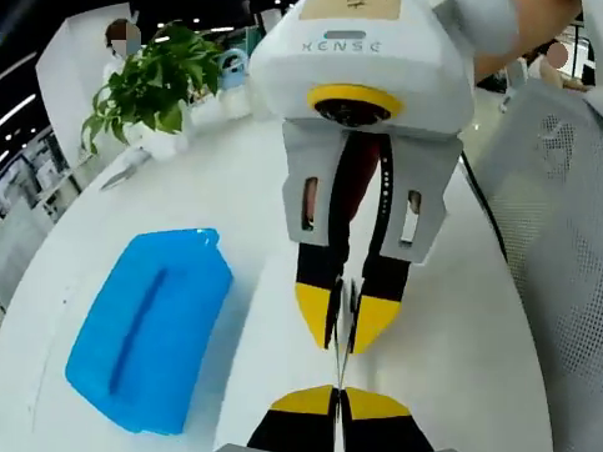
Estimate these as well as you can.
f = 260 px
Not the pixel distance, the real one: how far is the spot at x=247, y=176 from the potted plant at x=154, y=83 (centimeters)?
31.4 centimeters
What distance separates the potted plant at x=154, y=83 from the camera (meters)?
0.414 meters
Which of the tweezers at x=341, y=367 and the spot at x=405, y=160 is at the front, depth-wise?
the spot at x=405, y=160
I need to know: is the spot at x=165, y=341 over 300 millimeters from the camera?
no
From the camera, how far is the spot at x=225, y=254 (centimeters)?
26.8 centimeters
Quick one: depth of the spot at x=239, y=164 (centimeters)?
43.3 centimeters
